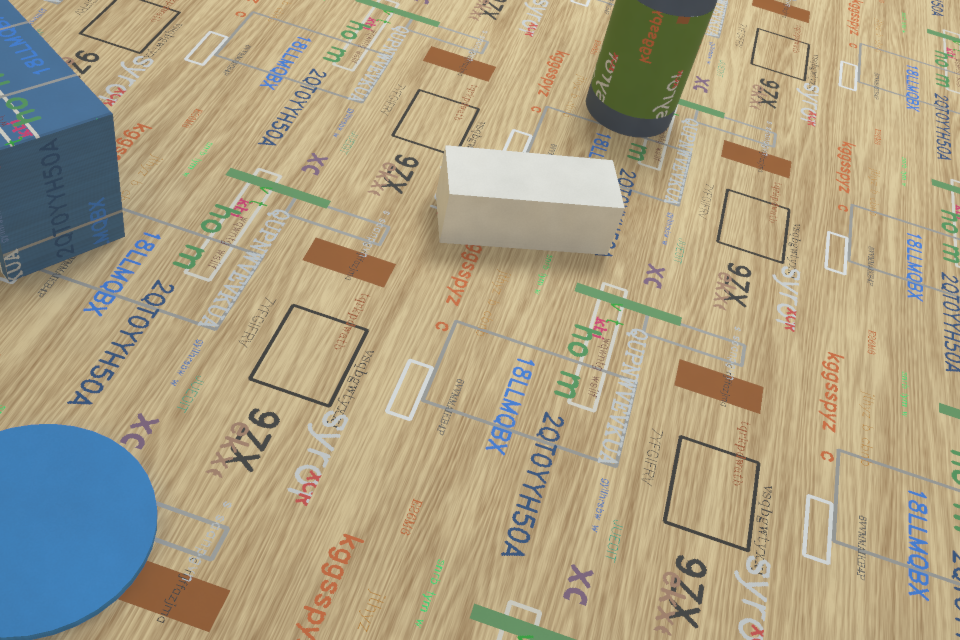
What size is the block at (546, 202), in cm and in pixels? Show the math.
Actual span ≈ 10.2 cm
Endpoints: (436, 193), (623, 209)
Span in pixels = √((623 − 436)² + (209 − 193)²) = 188 px
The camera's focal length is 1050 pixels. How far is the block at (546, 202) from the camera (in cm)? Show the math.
Depth = focal length × actual span ÷ span in pixels = 1050 × 10.2 ÷ 188 = 57.0 cm
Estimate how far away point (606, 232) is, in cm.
58.2
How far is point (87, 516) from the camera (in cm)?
42.9
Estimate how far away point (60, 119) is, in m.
0.47
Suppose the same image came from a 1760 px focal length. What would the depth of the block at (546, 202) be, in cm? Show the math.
Depth = focal length × actual span ÷ span in pixels = 1760 × 10.2 ÷ 188 = 95.5 cm
